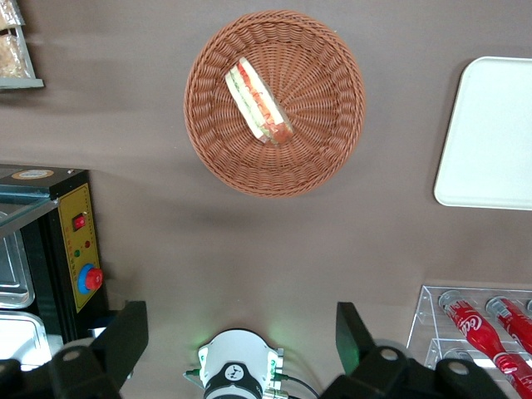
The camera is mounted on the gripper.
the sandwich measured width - 54mm
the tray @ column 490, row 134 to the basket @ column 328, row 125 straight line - 298mm
